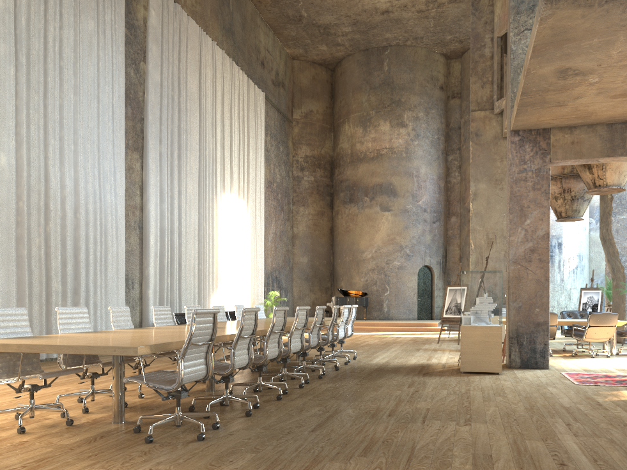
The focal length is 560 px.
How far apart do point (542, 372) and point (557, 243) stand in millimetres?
14662

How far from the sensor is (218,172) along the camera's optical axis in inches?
670

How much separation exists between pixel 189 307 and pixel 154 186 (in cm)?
612

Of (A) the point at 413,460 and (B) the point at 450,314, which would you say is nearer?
(A) the point at 413,460

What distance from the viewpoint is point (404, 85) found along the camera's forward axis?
2394 centimetres

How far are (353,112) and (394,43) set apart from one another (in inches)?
121

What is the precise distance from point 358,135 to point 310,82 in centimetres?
349

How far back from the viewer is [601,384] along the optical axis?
7.05 m

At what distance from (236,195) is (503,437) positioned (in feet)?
48.8

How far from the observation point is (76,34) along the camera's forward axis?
11.2 metres

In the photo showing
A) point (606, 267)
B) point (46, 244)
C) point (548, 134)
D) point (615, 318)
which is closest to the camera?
point (548, 134)

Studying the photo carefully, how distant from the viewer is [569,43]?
633 centimetres

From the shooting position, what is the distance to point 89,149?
11.3m

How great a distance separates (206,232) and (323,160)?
10655 mm

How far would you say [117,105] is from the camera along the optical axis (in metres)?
12.3

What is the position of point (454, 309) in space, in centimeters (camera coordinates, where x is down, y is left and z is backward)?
(192, -363, -1439)

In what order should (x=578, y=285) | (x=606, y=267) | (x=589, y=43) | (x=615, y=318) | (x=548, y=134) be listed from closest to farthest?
(x=589, y=43), (x=548, y=134), (x=615, y=318), (x=606, y=267), (x=578, y=285)

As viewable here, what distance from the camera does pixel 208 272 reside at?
52.8 feet

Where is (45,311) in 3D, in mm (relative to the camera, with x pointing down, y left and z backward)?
(1360, 4753, -9852)

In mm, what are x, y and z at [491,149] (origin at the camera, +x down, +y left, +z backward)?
(-2362, -5010, -16237)

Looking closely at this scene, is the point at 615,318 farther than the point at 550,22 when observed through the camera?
Yes

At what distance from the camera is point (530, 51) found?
655 cm

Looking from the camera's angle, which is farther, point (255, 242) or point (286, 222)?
point (286, 222)
